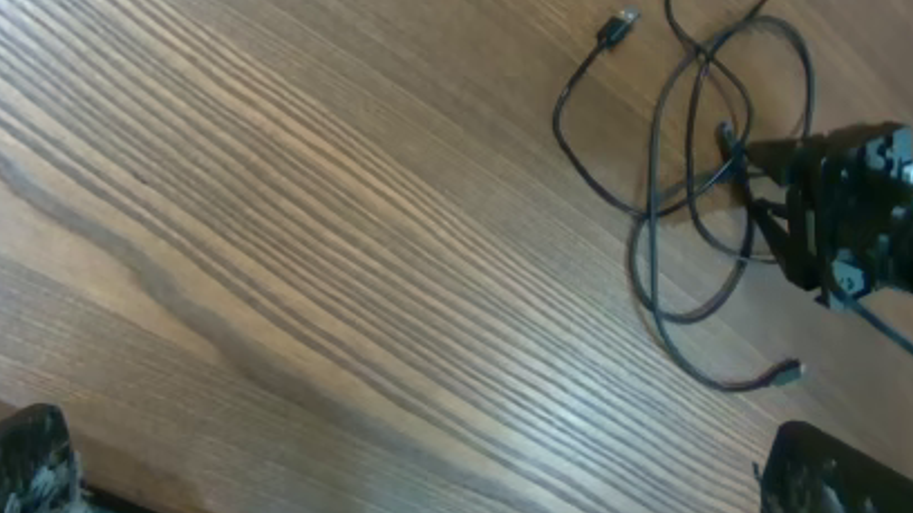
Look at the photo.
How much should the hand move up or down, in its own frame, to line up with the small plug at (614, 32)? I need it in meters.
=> You'd move 0.041 meters down.
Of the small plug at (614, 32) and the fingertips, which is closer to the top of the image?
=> The small plug at (614, 32) is closer to the top edge than the fingertips.
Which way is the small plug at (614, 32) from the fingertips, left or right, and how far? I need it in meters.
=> Estimate: 0.120 meters to the right.
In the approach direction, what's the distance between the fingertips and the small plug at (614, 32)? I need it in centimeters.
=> About 39.9 centimeters.
